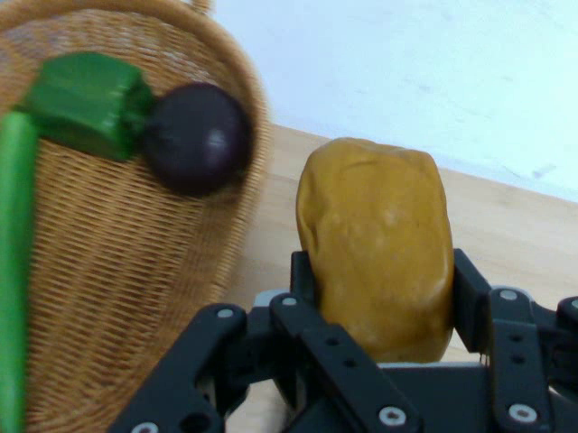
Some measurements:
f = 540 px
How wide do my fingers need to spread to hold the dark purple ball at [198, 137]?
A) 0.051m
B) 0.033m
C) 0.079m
C
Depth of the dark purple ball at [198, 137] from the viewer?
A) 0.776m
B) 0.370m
B
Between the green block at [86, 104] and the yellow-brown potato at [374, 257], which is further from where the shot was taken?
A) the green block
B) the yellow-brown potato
A
